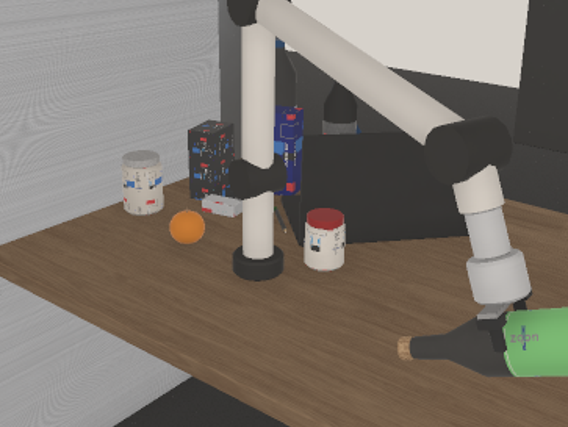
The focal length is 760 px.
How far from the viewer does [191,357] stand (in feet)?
3.632

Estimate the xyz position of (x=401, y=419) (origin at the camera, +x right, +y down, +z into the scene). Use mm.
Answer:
(150, 263, 975)

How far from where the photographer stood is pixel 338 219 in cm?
132.3

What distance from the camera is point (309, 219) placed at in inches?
52.37

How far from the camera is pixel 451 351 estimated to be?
3.027 ft

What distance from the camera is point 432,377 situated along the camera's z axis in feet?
3.473

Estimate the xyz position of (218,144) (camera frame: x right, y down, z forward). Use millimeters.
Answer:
(-140, -147, 1618)

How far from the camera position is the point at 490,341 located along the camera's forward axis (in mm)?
876

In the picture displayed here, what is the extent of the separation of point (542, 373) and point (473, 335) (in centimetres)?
8.6

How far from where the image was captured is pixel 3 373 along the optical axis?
1.838 metres

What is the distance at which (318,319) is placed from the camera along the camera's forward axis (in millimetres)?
1202

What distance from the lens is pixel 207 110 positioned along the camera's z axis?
214.4cm

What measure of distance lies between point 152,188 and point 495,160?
0.875 m

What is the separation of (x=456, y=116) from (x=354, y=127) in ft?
2.745

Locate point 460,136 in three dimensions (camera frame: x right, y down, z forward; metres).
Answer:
(0.195, -0.084, 0.825)
